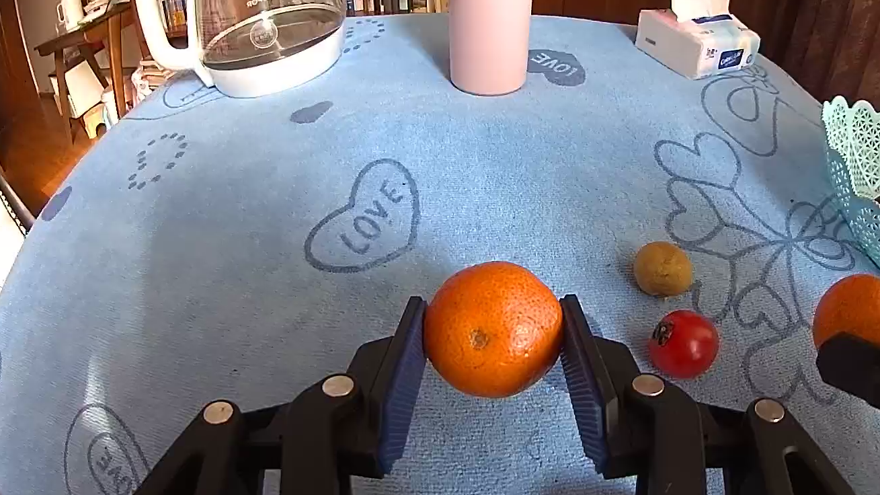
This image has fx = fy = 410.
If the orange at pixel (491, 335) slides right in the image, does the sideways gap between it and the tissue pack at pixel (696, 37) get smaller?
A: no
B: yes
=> B
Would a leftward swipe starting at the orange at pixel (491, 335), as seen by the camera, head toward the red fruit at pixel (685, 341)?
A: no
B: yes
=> A
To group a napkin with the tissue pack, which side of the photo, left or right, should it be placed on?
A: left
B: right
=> B
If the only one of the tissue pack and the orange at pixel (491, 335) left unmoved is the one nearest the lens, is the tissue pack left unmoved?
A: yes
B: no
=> B
